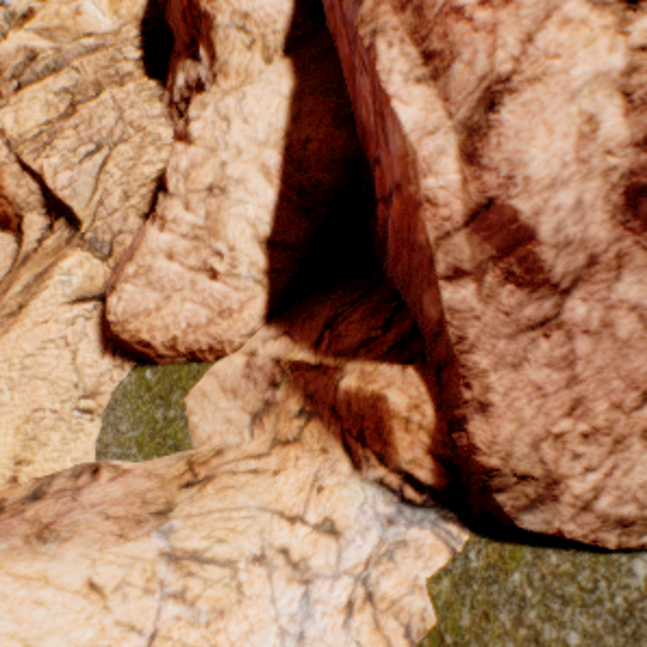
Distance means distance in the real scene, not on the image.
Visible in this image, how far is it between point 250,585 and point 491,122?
3.03 meters

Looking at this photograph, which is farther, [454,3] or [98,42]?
[98,42]

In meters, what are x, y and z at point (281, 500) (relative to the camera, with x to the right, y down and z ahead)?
(-0.30, 1.23, 4.64)

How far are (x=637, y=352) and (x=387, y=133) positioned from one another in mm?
1966

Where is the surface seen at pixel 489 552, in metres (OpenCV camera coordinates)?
(1.03, 1.46, 4.29)

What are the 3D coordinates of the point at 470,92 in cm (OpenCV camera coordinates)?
(80, -125, 414)

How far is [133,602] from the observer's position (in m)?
3.88

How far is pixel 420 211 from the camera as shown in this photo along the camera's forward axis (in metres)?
4.19

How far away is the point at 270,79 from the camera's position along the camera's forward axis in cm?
606

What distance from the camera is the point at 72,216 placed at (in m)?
7.06

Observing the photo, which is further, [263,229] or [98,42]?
[98,42]

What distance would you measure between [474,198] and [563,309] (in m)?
0.78

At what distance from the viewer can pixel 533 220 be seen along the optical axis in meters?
3.83

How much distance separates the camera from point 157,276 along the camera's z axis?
582 centimetres

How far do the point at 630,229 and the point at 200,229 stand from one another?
328cm

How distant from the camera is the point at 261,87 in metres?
6.03

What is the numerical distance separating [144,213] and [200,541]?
3540mm

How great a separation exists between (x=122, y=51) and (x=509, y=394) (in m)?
5.57

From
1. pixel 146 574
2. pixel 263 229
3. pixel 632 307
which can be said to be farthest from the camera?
pixel 263 229

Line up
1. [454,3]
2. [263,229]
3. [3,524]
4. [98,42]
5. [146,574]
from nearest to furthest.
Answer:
[146,574]
[454,3]
[3,524]
[263,229]
[98,42]

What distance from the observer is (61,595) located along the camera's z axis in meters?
3.80

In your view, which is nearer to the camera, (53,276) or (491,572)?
(491,572)

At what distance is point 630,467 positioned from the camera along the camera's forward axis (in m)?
3.92
